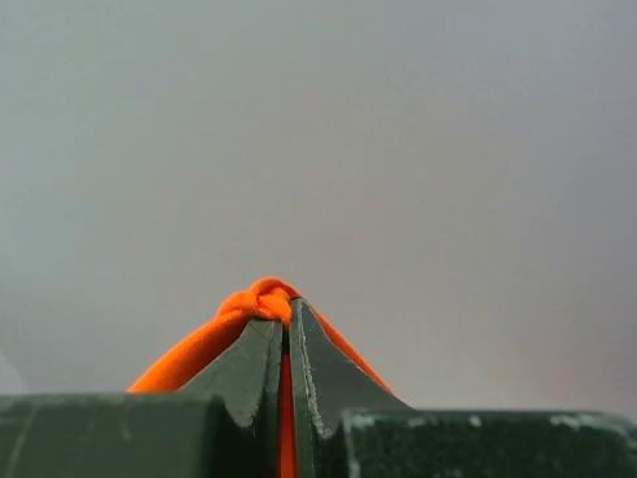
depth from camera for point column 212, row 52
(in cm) 64.2 centimetres
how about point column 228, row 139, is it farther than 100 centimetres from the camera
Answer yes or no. no
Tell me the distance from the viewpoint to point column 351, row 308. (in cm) 77.1 centimetres
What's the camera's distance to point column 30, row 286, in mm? 856 millimetres
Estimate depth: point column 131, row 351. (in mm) 878 millimetres
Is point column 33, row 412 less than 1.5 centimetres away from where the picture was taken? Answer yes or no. no
